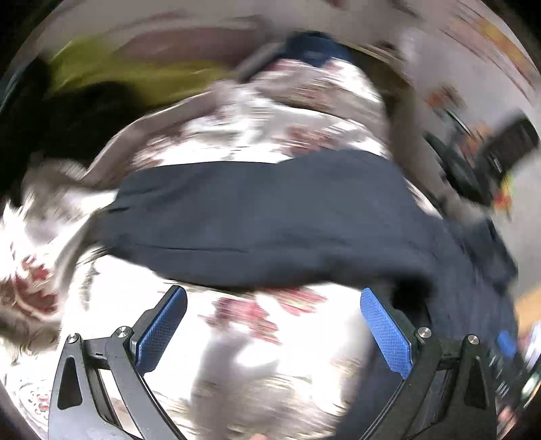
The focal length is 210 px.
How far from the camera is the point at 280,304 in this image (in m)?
0.148

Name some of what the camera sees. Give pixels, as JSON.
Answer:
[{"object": "yellow-green cloth", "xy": [112, 74]}]

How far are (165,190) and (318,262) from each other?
0.164m

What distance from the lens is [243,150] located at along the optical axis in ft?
0.890

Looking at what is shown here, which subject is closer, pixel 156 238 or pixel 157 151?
pixel 156 238

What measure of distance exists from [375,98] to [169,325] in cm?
59.7

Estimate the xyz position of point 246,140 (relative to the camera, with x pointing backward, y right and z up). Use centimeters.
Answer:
(-28.5, -3.8, 12.8)

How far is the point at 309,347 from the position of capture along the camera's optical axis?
13.3 centimetres

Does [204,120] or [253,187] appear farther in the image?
[204,120]

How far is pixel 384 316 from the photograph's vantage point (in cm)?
7.9

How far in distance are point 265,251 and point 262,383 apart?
9.7 cm

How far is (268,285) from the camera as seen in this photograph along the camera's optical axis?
0.494ft

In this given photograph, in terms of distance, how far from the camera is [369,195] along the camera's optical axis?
178 mm

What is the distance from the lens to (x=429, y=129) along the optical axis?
1.210 metres

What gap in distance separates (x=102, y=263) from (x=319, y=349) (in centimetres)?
20.3

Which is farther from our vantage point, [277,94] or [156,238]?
[277,94]

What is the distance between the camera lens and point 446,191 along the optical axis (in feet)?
4.432

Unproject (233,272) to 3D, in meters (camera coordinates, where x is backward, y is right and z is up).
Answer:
(-0.149, -0.028, -0.033)
